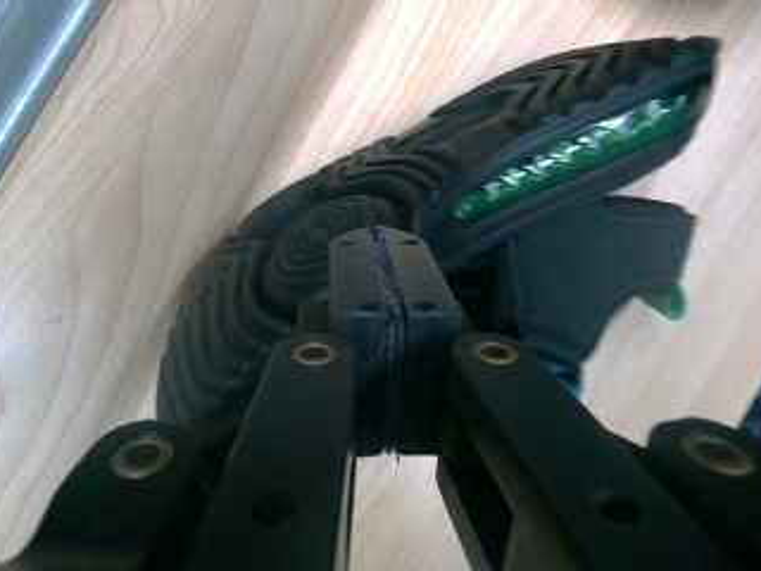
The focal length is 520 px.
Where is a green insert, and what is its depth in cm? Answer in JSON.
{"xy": [612, 136], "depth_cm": 13.5}
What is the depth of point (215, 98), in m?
0.19
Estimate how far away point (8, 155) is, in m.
0.18
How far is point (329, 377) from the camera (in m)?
0.07
